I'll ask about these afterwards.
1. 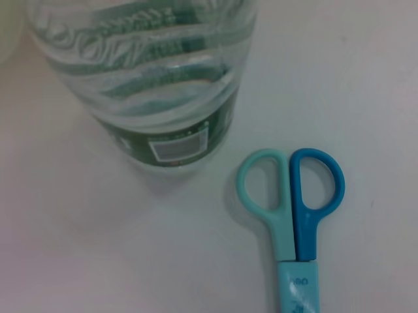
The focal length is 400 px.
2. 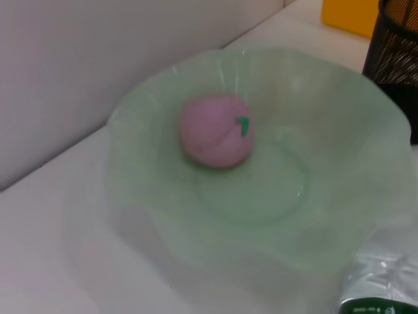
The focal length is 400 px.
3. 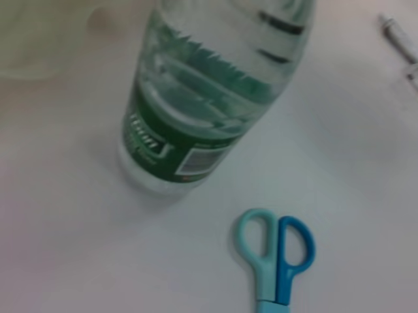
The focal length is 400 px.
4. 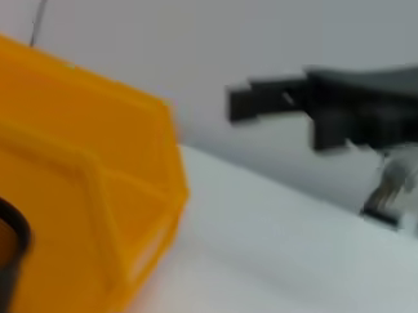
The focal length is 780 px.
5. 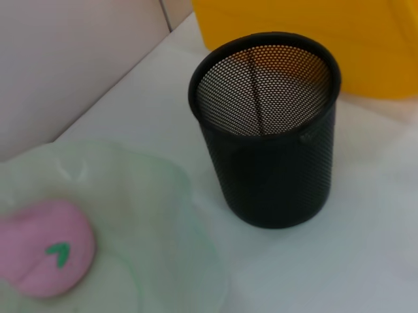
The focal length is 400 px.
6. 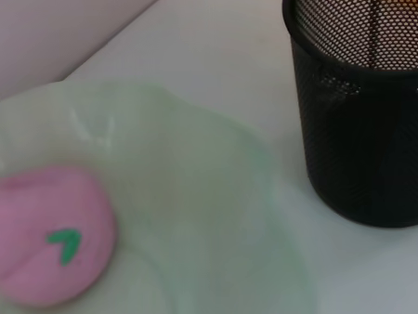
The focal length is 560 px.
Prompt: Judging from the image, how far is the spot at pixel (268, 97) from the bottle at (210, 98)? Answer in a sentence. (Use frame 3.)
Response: My estimate is 0.025 metres.

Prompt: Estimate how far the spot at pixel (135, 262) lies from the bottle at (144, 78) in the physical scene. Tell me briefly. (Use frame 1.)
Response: Somewhere around 0.122 metres.

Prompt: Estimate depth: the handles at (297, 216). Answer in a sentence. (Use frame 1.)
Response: The handles at (297, 216) sit about 0.195 metres away.

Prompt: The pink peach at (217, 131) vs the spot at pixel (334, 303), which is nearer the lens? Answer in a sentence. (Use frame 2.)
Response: It's the spot at pixel (334, 303).

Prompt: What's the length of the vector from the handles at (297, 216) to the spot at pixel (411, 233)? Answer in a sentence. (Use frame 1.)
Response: They're about 0.058 metres apart.

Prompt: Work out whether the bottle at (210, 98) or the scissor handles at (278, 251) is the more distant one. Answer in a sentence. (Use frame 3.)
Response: The more distant is the scissor handles.

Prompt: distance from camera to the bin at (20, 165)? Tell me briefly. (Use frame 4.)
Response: Around 0.425 metres.

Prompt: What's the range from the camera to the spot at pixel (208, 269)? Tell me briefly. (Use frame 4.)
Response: Close to 0.594 metres.

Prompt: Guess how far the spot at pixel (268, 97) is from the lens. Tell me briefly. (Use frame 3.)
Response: Approximately 0.158 metres.

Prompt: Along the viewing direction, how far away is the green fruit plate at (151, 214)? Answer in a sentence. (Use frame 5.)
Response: I'd estimate 0.303 metres.

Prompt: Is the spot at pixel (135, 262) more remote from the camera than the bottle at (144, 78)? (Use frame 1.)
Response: Yep

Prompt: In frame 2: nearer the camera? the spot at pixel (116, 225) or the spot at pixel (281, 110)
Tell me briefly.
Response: Looks like the spot at pixel (116, 225).

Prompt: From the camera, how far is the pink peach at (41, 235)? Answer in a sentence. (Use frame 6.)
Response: The camera is 0.247 metres from the pink peach at (41, 235).

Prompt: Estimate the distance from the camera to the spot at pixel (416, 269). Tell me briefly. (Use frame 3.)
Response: Looks like 0.277 metres.

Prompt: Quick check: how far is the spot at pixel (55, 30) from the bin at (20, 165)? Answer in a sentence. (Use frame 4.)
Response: That's roughly 0.450 metres.

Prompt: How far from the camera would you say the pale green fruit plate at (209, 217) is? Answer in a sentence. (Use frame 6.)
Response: I'd say 0.283 metres.

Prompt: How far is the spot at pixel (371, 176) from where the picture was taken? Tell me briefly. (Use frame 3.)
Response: Somewhere near 0.299 metres.

